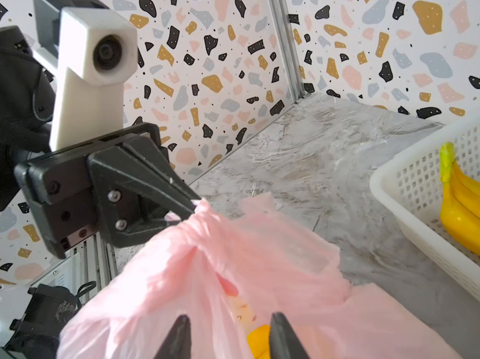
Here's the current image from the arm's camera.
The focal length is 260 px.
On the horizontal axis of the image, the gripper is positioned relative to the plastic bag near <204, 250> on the right.
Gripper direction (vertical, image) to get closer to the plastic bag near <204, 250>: up.
